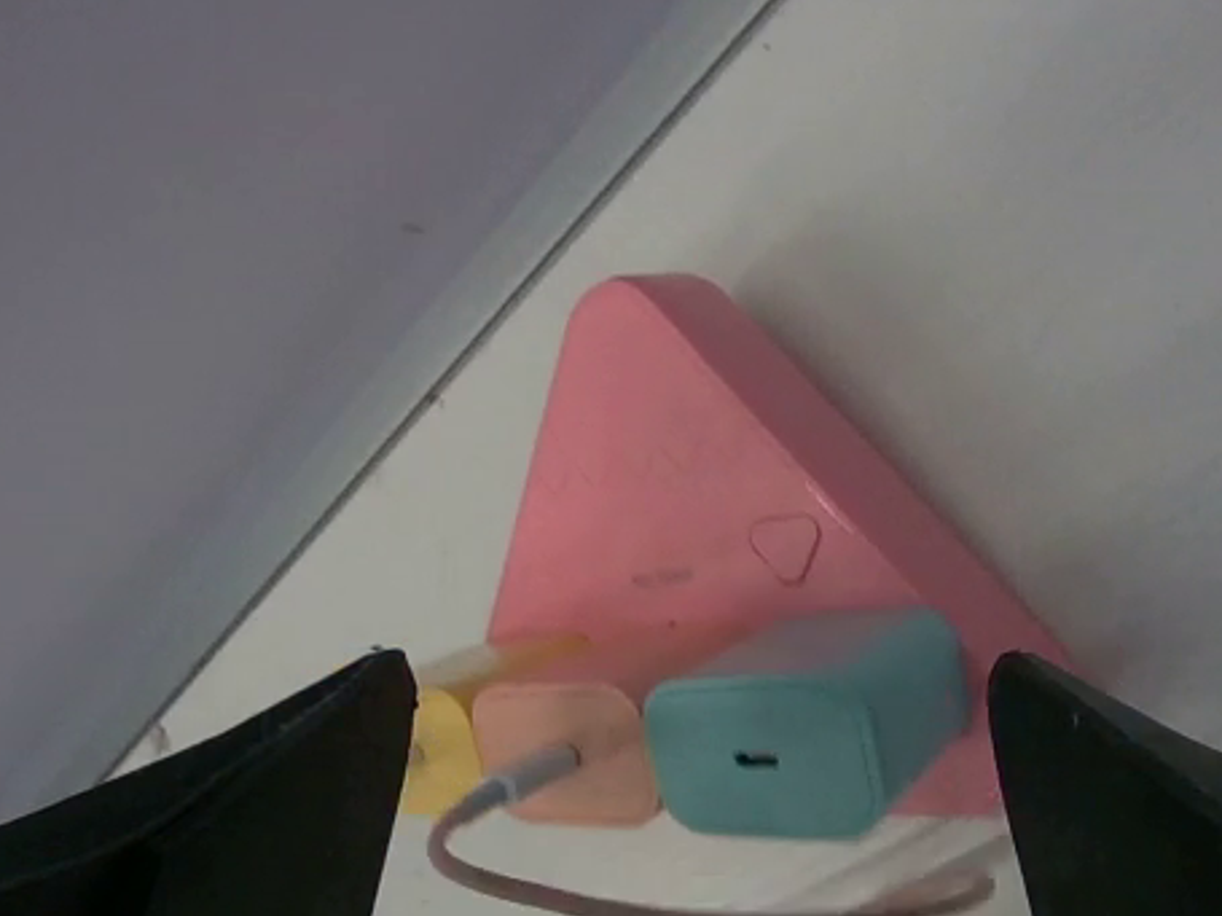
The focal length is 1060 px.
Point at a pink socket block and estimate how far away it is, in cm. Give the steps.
Position in the image: (702, 492)
Endpoints: (541, 434), (1063, 656)
Span in the image = sqrt((1063 - 541)^2 + (656 - 434)^2) = 567 px
True span: about 11.7 cm
Depth = focal length * true span / span in the image = 1060 * 11.7 / 567 = 21.9 cm
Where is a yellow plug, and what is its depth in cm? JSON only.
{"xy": [447, 764], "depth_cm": 21.1}
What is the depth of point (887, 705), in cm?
16.4
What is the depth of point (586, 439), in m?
0.220
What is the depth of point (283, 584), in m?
0.369
